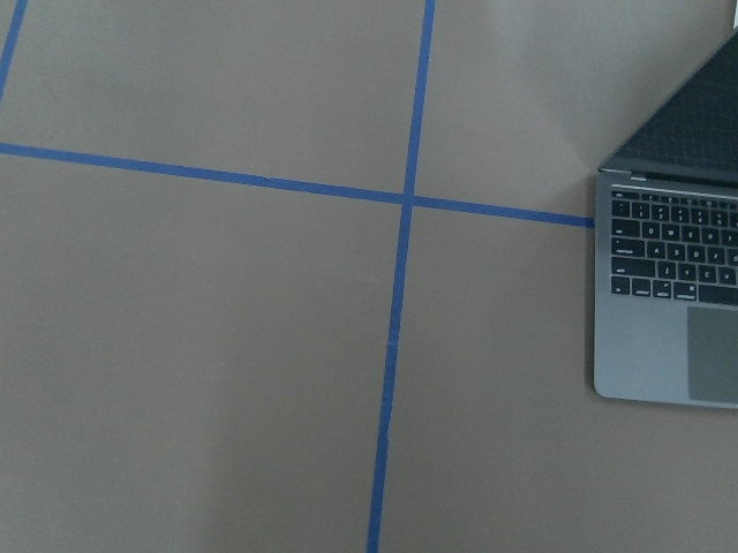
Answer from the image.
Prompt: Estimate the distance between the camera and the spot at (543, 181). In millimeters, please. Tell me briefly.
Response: Looks like 497 millimeters.

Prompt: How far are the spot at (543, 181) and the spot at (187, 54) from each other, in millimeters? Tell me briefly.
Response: ~358 millimeters

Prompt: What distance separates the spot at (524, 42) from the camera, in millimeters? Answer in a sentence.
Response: It's about 518 millimeters away.

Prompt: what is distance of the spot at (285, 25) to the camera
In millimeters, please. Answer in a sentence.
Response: The depth is 517 millimeters.

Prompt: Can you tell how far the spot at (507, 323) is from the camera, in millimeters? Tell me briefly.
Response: Looks like 476 millimeters.

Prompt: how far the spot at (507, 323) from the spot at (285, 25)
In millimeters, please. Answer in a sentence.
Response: It comes to 352 millimeters.

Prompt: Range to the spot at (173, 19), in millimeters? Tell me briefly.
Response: Around 517 millimeters.

